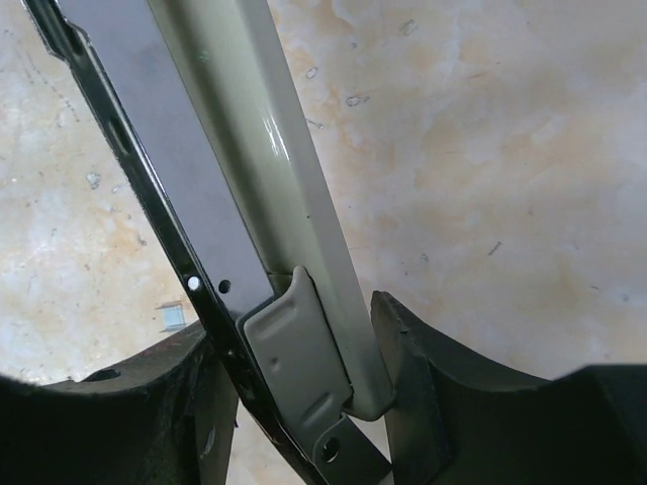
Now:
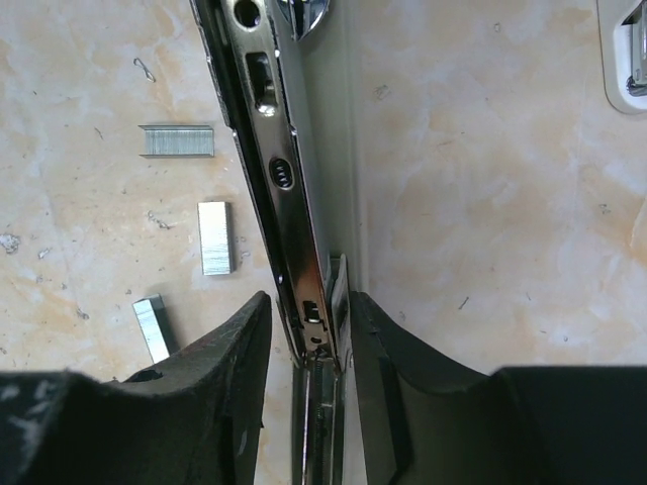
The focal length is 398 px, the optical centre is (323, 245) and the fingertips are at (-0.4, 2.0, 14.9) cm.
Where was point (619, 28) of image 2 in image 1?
out of view
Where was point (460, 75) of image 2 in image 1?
[496, 3]
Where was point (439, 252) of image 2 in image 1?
[466, 192]
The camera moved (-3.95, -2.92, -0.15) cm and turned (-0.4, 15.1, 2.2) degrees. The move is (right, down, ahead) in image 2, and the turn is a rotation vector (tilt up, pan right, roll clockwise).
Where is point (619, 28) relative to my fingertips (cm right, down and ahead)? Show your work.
Same point in image 1: out of view, so can't triangulate
Estimated depth: about 17.6 cm
Right of the camera: about 13.3 cm
Down from the camera: about -9.7 cm
From the fingertips = (right, down, depth) - fingertips = (13.3, -9.7, 17.6) - (-0.4, 2.0, 14.9) = (13.7, -11.7, 2.7) cm
Between the fingers? no
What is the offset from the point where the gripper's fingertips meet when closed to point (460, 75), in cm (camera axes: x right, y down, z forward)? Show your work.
Same point in image 1: (496, 3)
Lens distortion: small
Corrected for the turn = (496, 3) rotated by (0.4, -15.1, -2.2) degrees = (374, 12)
Disparity in x = 374 - 460 = -86 px
Pixels from centre = 374 - 323 = 51 px
Depth = (focal length * move right - pixels from centre * move ahead) / disparity = (398 * (-3.95) - 51 * (-0.15)) / (-86) = (-1572.1 - (-7.65)) / (-86) = -1564.45 / (-86) = 18.2 cm
Right of the camera: about 6.3 cm
Down from the camera: about -7.9 cm
From the fingertips = (right, down, depth) - fingertips = (6.3, -7.9, 18.2) - (-0.4, 2.0, 14.9) = (6.7, -9.9, 3.3) cm
Between the fingers? no
